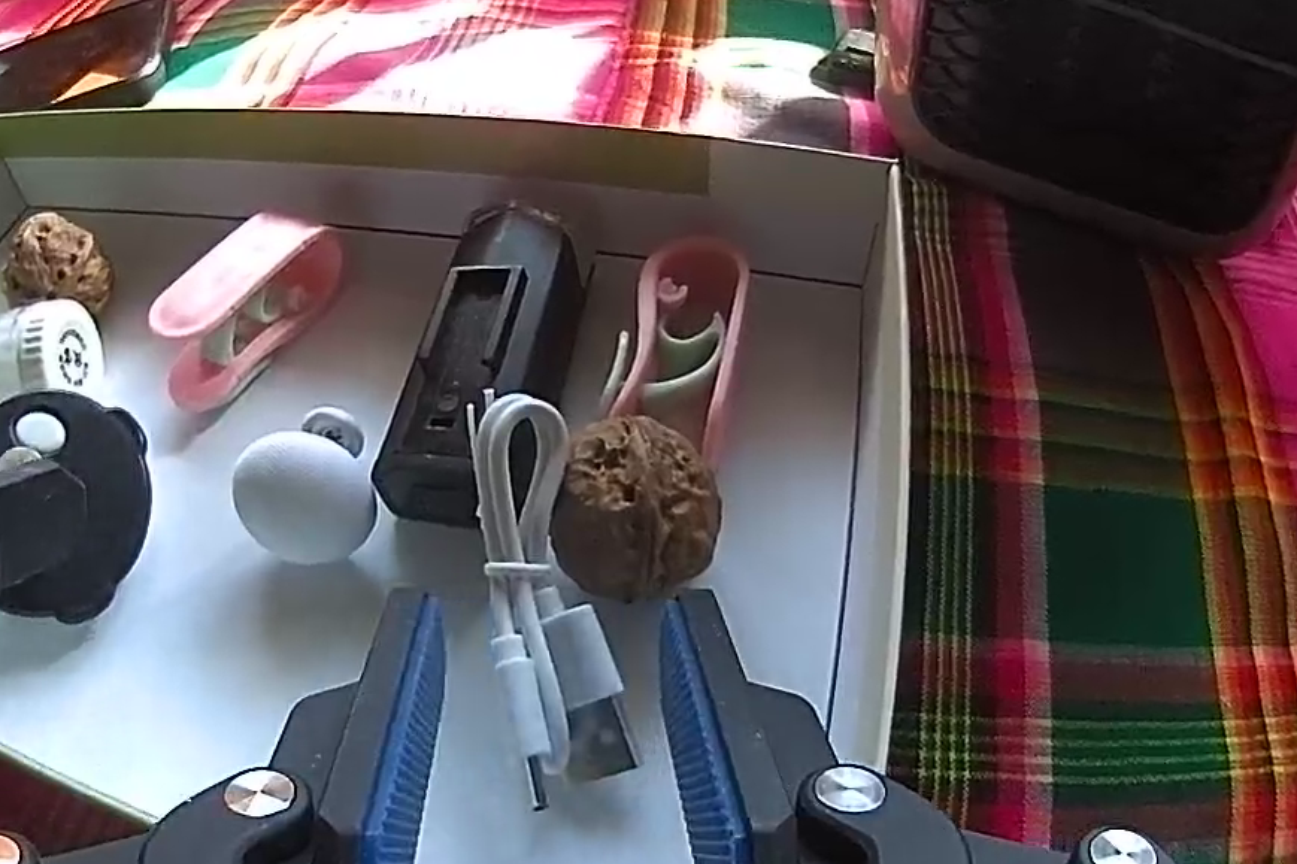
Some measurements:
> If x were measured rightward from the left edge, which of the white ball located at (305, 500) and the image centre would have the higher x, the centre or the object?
The centre.
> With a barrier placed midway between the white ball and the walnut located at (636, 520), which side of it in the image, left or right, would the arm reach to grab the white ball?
Left.
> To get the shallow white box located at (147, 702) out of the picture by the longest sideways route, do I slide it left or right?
Right.
